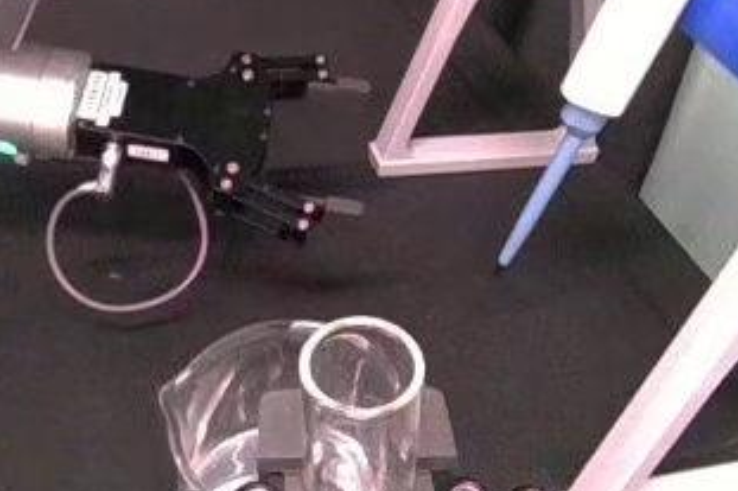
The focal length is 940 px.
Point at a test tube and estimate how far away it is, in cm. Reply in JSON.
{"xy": [359, 364], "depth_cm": 14.5}
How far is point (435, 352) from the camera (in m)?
0.521
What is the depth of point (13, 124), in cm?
45.9
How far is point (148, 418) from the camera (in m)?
0.461
